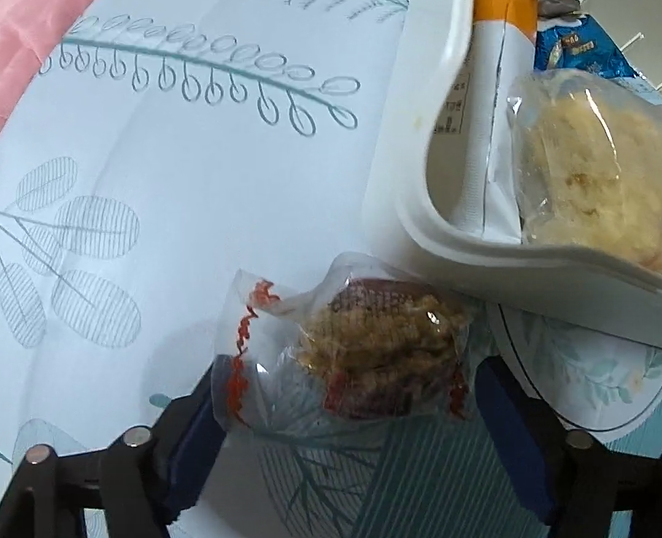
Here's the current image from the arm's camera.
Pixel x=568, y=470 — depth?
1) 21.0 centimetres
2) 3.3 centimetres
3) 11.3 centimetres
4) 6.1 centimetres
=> 4
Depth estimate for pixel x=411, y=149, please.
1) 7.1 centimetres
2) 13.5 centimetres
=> 1
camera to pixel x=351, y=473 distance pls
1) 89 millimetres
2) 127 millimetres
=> 2
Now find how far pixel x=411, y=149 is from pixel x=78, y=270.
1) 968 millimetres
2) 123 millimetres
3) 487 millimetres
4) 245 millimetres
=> 2
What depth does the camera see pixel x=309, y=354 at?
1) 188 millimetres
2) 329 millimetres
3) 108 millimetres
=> 3
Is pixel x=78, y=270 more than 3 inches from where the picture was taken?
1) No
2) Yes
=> 2
